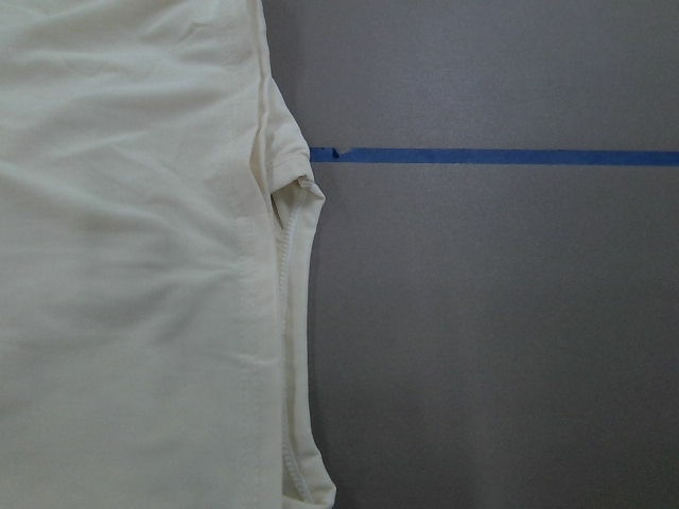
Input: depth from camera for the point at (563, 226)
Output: About 27.9 cm.
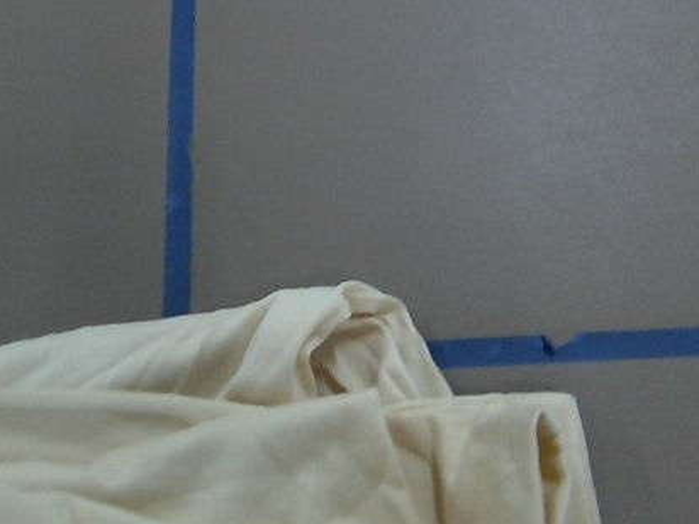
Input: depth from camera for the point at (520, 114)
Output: About 29.3 cm.
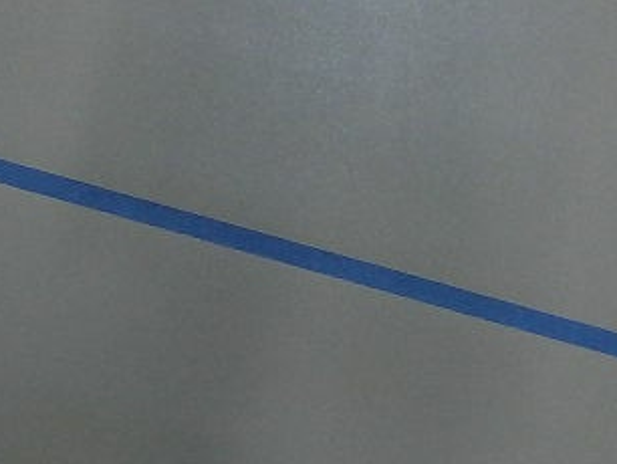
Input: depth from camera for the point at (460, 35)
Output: About 42.1 cm.
